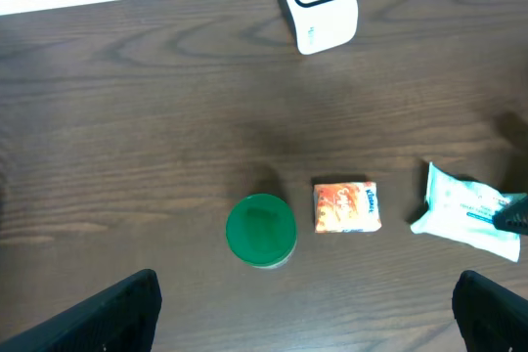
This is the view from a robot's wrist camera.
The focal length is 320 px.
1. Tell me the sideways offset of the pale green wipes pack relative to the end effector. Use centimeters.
18.3 to the right
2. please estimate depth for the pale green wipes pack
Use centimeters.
36.3
